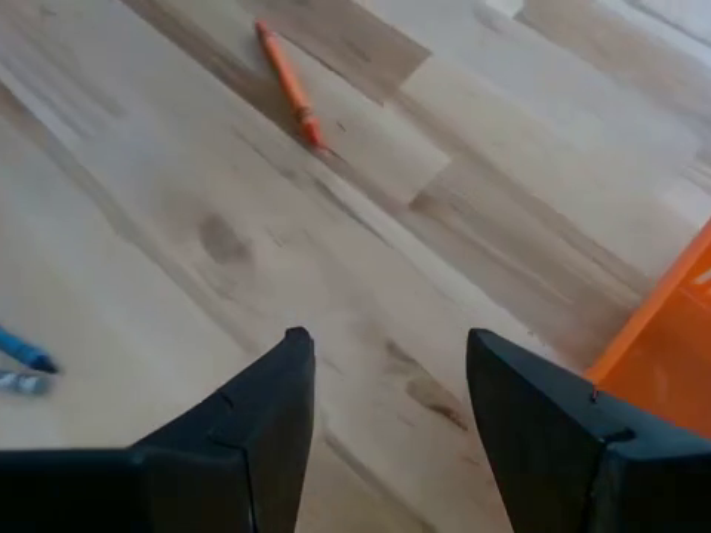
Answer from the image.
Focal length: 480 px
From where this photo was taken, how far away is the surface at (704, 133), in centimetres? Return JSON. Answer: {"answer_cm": 23}
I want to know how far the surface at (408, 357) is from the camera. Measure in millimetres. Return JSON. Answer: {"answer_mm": 216}
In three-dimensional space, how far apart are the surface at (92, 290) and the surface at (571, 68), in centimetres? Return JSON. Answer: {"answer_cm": 27}
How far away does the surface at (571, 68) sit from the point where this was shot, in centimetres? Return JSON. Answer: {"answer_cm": 25}
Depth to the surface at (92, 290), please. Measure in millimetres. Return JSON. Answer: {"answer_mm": 243}
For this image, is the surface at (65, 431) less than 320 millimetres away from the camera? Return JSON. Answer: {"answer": true}
